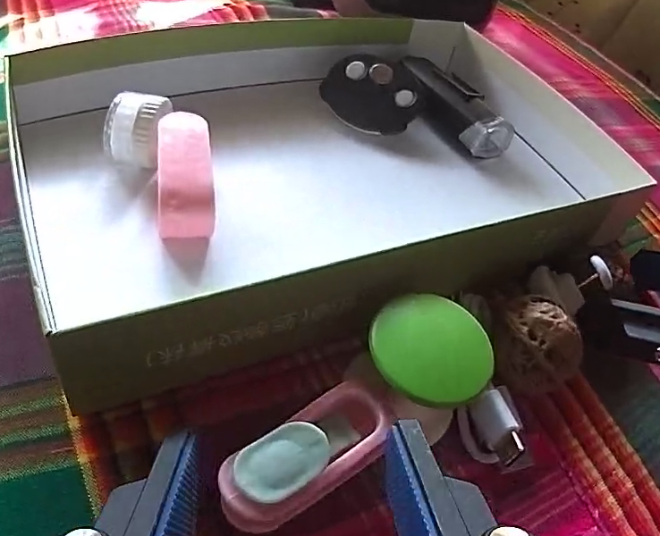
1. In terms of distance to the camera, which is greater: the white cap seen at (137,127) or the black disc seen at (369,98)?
Of the white cap seen at (137,127) and the black disc seen at (369,98), the more distant from the viewpoint is the black disc.
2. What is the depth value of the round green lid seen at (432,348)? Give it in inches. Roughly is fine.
From the lens, the round green lid seen at (432,348) is about 5 inches away.
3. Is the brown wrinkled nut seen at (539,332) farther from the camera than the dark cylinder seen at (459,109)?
Nope
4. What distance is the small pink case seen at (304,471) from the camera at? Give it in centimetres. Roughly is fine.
In camera coordinates, the small pink case seen at (304,471) has a depth of 11 centimetres.
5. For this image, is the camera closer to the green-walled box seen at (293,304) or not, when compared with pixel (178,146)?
Yep
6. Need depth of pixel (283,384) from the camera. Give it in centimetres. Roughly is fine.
Along the camera's viewing axis, pixel (283,384) is 15 centimetres out.
